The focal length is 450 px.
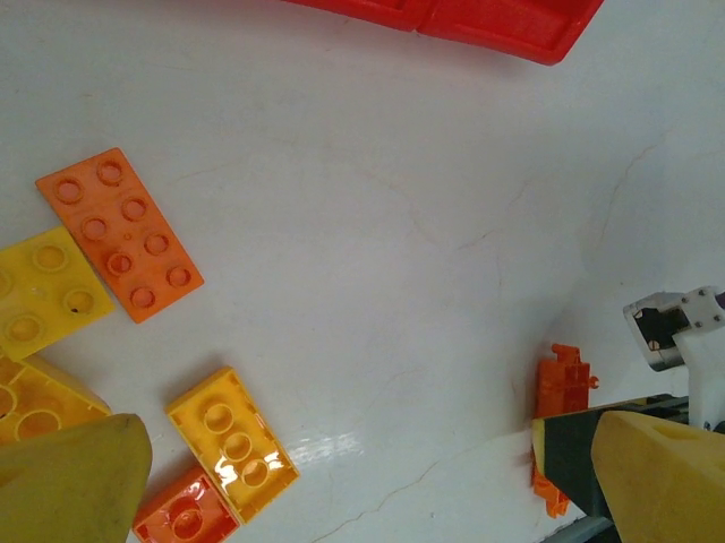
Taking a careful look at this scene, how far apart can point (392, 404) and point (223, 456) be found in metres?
0.099

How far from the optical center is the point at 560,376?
305mm

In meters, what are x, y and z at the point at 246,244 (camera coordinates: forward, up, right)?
(0.208, 0.012, -0.055)

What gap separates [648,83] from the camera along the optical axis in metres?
0.415

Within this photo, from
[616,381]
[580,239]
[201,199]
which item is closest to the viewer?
[201,199]

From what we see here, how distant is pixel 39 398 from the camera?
0.148 metres

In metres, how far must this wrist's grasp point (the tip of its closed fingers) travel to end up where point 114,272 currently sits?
0.126

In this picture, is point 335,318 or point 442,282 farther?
point 442,282

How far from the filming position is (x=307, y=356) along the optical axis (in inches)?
8.86

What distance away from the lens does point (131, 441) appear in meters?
0.088

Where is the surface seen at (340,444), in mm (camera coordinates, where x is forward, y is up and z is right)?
(235, -92, -12)

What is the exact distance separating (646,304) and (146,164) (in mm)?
268

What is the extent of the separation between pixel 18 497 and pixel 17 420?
0.353ft

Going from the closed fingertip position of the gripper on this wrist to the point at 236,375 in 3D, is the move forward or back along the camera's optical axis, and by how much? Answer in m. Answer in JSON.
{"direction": "forward", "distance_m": 0.099}

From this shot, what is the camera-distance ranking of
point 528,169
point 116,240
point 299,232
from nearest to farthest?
point 116,240 < point 299,232 < point 528,169

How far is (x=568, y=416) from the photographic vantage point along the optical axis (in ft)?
0.860

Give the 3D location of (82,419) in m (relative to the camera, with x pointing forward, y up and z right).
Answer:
(0.155, -0.052, -0.099)

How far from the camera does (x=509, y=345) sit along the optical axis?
0.306m

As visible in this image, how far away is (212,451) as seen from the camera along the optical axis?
18.9 cm

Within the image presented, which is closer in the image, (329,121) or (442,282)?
(329,121)

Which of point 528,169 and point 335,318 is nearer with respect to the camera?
point 335,318

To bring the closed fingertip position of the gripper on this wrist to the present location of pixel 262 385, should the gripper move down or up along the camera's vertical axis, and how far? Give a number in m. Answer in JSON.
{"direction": "down", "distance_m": 0.020}

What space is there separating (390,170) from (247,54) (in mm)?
94

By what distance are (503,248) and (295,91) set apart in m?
0.171

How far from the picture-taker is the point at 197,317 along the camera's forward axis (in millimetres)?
197

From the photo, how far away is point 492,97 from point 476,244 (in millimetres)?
101

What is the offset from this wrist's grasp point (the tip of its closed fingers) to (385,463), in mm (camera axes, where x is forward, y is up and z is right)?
(157, -74, 11)
